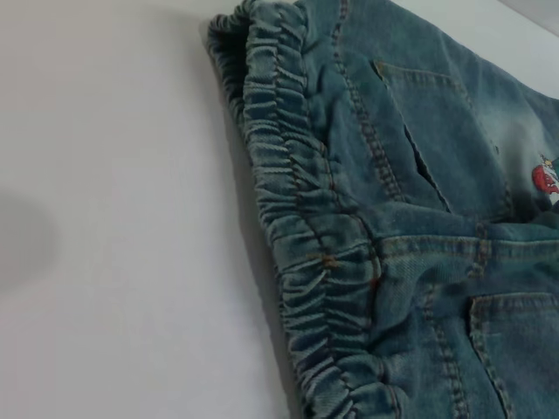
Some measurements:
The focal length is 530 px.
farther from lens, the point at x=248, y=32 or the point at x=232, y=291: The point at x=248, y=32
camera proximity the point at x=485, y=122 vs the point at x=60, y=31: The point at x=60, y=31
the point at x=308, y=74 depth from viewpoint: 0.27 m
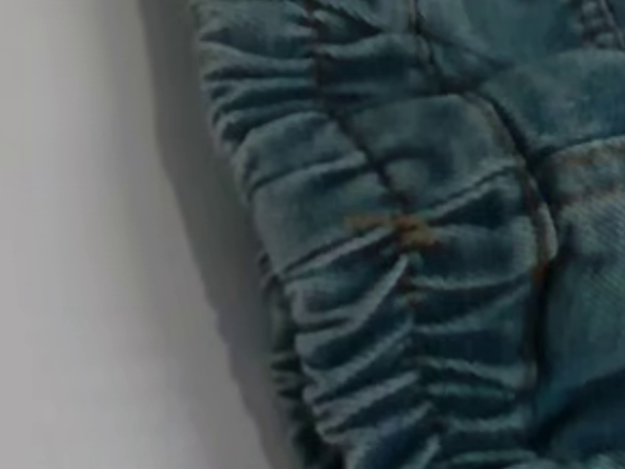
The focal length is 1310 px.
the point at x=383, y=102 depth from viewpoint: 0.21 m
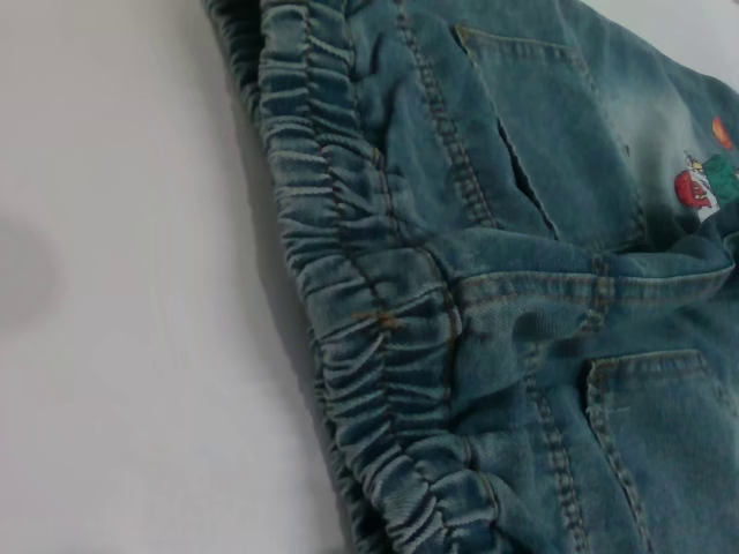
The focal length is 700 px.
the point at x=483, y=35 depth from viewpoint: 0.32 m
